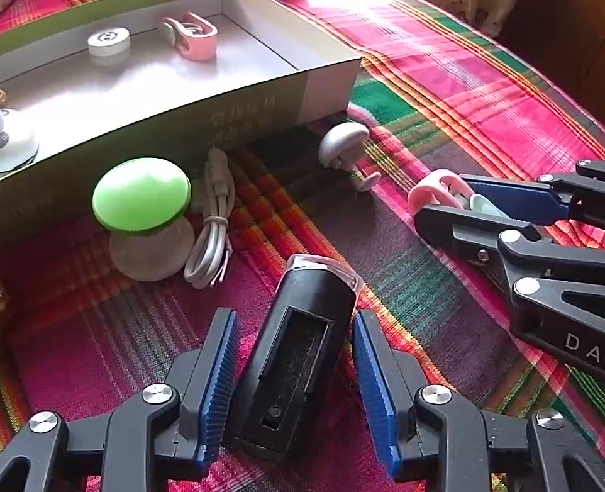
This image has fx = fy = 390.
Q: How far does the camera sit from the black lamp at (300, 348) in centimeters? Answer in a sentence.
A: The distance between the lens and the black lamp at (300, 348) is 10.9 cm.
Q: What depth does the camera see the point at (437, 272) at in centimeters? Answer in a sentence.
A: The camera sees the point at (437, 272) at a depth of 15.7 cm.
Q: At what distance from the camera does the point at (399, 387) appear in centimeters? Answer in a sentence.
A: The distance between the camera and the point at (399, 387) comes out to 8.4 cm.
Q: Distance of the point at (570, 301) from the lens in centimeters? Answer in a sentence.
A: The depth of the point at (570, 301) is 9.2 cm.
Q: Range to the point at (561, 265) in centimeters? Answer in a sentence.
A: The scene depth at the point at (561, 265) is 10.3 cm.
Q: What is the Euclidean distance between the black lamp at (300, 348) and the point at (437, 272) in centimeters? Answer in a sentence.
A: The direct distance between the black lamp at (300, 348) and the point at (437, 272) works out to 7.7 cm.
